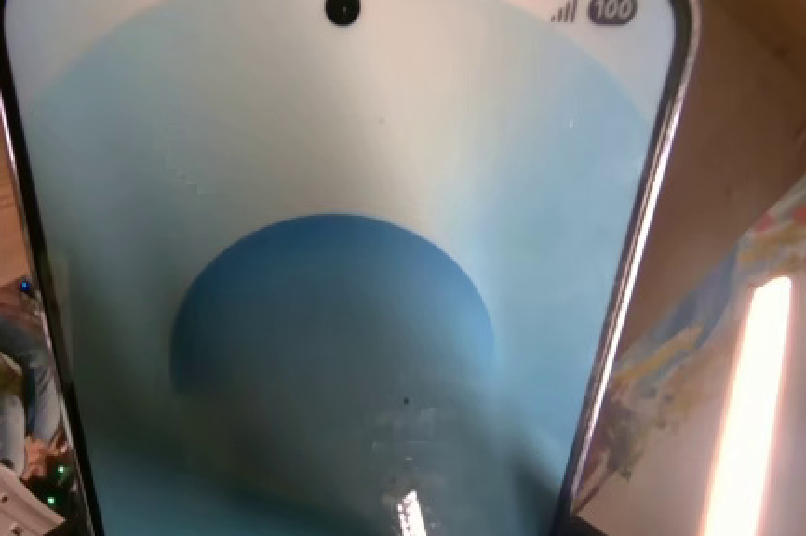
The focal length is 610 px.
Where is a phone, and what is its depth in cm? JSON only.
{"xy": [337, 175], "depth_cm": 6.9}
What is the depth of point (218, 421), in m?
0.08
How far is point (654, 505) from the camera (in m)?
2.52
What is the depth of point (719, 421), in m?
2.27
